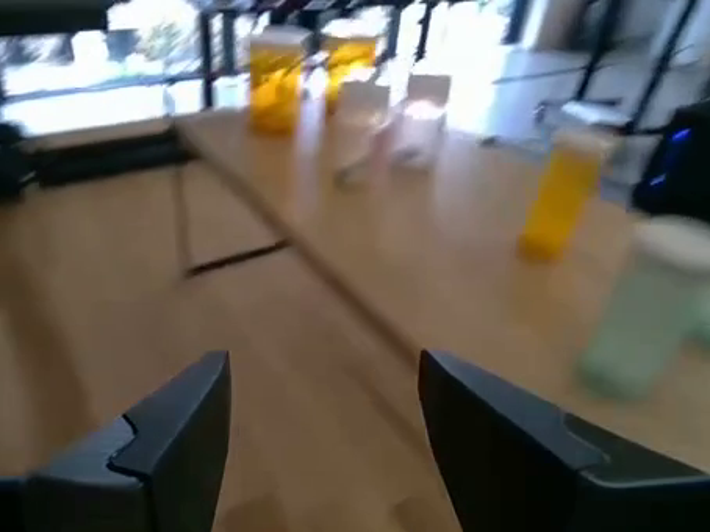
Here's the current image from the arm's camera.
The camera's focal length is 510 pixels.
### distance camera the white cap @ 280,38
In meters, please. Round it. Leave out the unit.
0.35

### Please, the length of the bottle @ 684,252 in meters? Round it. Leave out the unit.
0.07

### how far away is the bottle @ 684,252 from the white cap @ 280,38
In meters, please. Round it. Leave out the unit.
0.28

